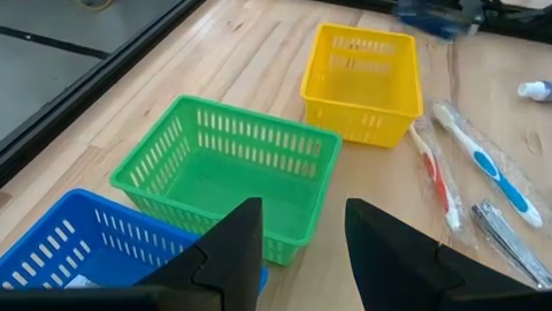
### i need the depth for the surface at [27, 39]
2079 millimeters

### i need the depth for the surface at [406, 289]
69 millimeters

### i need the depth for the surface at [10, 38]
2079 millimeters

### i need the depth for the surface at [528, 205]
335 millimeters

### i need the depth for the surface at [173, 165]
331 millimeters

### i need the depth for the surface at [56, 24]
2210 millimeters

